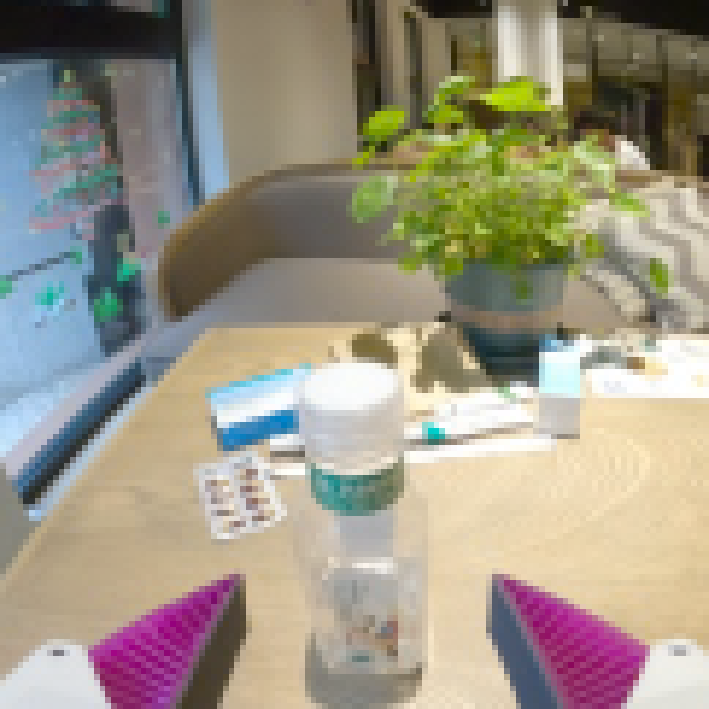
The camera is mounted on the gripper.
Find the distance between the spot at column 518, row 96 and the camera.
38.7 cm
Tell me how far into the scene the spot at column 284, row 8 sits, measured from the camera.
203.2 cm
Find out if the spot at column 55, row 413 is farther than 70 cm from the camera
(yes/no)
yes
